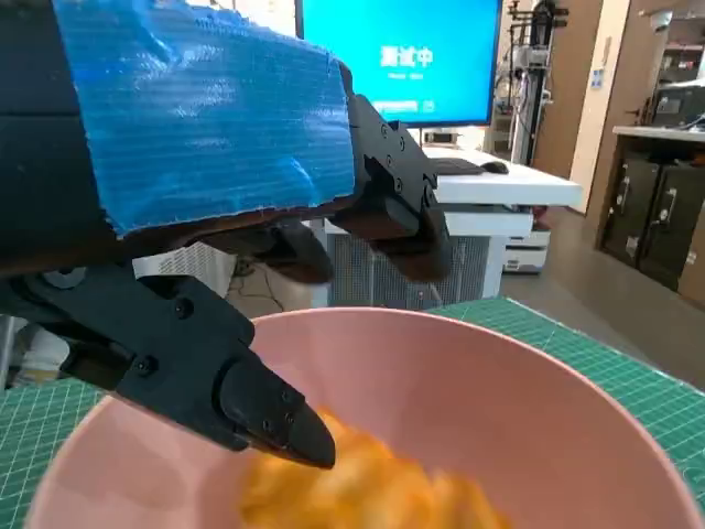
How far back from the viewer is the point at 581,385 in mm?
197

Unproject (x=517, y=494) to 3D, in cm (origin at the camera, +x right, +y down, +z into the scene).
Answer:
(8.0, 10.9, 20.6)

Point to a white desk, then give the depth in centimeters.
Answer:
(496, 187), 100.0 centimeters

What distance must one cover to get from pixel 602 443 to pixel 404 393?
4.24 inches

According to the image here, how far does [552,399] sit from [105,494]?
0.646 feet

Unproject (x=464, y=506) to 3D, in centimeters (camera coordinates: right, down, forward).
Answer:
(5.3, 11.1, 19.9)

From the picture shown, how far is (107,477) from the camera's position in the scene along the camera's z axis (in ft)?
0.548

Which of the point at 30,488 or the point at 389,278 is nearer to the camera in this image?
the point at 30,488

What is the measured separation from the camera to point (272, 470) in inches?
7.88

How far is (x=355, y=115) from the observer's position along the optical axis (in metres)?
0.097

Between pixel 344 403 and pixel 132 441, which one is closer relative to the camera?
pixel 132 441

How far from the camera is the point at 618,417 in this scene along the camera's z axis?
17.7 cm

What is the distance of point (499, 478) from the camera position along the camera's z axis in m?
0.215

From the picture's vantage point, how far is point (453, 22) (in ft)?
3.296

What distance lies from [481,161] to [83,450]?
1.248 meters

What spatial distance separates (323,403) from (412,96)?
937mm

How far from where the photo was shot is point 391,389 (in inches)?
10.27

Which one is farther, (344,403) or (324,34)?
(324,34)
